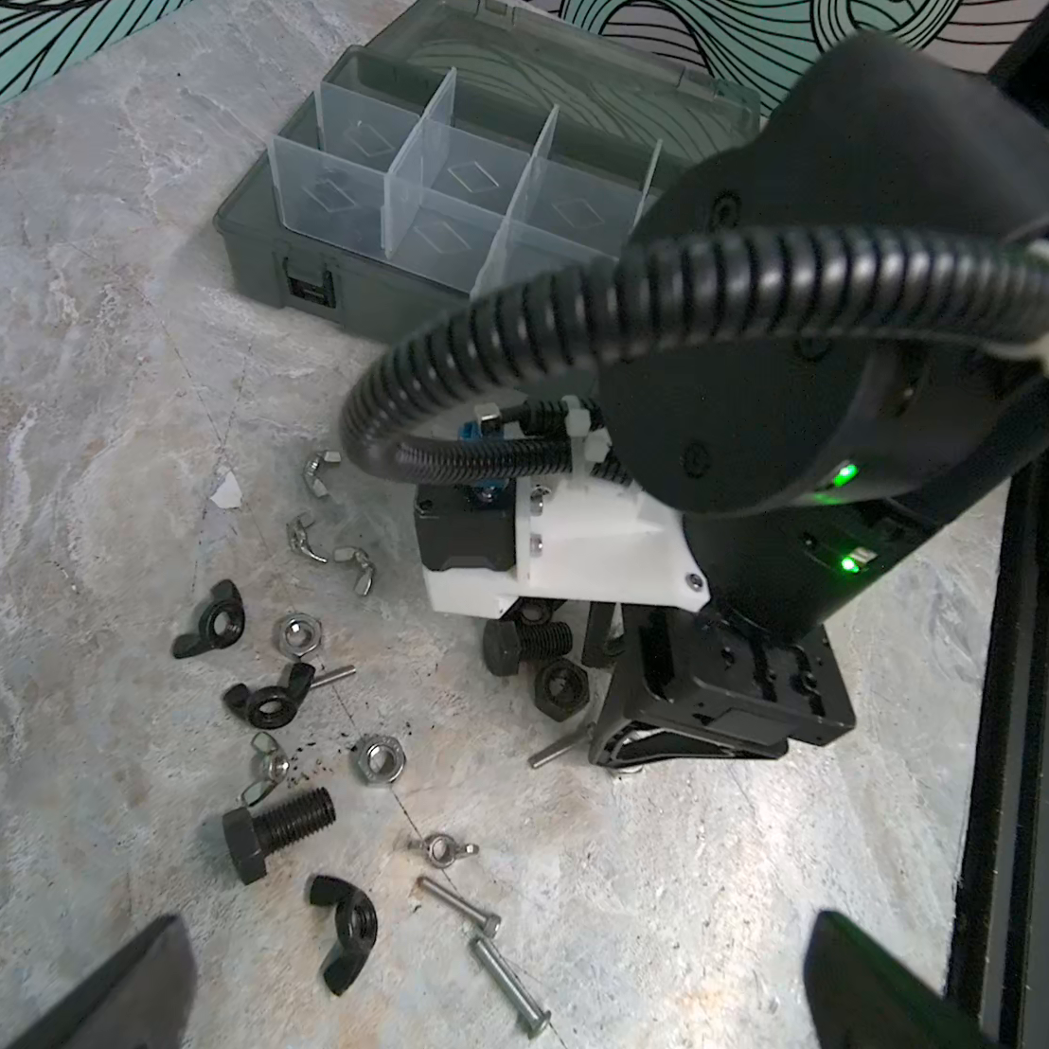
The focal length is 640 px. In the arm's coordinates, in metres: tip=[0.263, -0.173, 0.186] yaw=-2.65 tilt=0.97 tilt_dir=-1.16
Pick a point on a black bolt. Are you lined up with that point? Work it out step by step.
Black bolt: at (289, 822)
Going straight down, the gripper lands at: (450, 933)
Gap right in the image ≈ -0.066 m
Gap up in the image ≈ 0.036 m
Image right, in the arm's axes = (cos(yaw), sin(yaw)) = (cos(-2.65), sin(-2.65)) = (-0.882, -0.472)
Image up, in the arm's axes = (-sin(yaw), cos(yaw)) = (0.472, -0.882)
Move = gap right * image right + gap up * image up = -0.066 * (-0.882, -0.472) + 0.036 * (0.472, -0.882) = (0.075, -0.001) m
Goal = tip + move = (0.263, -0.173) + (0.075, -0.001) = (0.338, -0.174) m
Length of the move = sqrt(0.075^2 + (-0.001)^2) = 0.075 m
Lined up (within 0.02 m)? 0.075 >= 0.02, so no
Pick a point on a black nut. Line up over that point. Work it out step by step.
Black nut: at (560, 684)
Going straight down, the gripper lands at: (450, 933)
Gap right in the image ≈ 0.049 m
Gap up in the image ≈ 0.098 m
Image right, in the arm's axes = (cos(yaw), sin(yaw)) = (cos(-2.65), sin(-2.65)) = (-0.882, -0.472)
Image up, in the arm's axes = (-sin(yaw), cos(yaw)) = (0.472, -0.882)
Move = gap right * image right + gap up * image up = 0.049 * (-0.882, -0.472) + 0.098 * (0.472, -0.882) = (0.003, -0.110) m
Goal = tip + move = (0.263, -0.173) + (0.003, -0.110) = (0.266, -0.283) m
Length of the move = sqrt(0.003^2 + (-0.110)^2) = 0.110 m
Lined up before moving (within 0.02 m)? 0.110 >= 0.02, so no
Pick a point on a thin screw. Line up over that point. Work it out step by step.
Thin screw: at (535, 1019)
Going straight down, the gripper lands at: (450, 933)
Gap right in the image ≈ 0.034 m
Gap up in the image ≈ -0.028 m
Image right, in the arm's axes = (cos(yaw), sin(yaw)) = (cos(-2.65), sin(-2.65)) = (-0.882, -0.472)
Image up, in the arm's axes = (-sin(yaw), cos(yaw)) = (0.472, -0.882)
Move = gap right * image right + gap up * image up = 0.034 * (-0.882, -0.472) + (-0.028) * (0.472, -0.882) = (-0.043, 0.009) m
Goal = tip + move = (0.263, -0.173) + (-0.043, 0.009) = (0.220, -0.164) m
Length of the move = sqrt((-0.043)^2 + 0.009^2) = 0.044 m
Lined up before moving (within 0.02 m)? 0.044 >= 0.02, so no
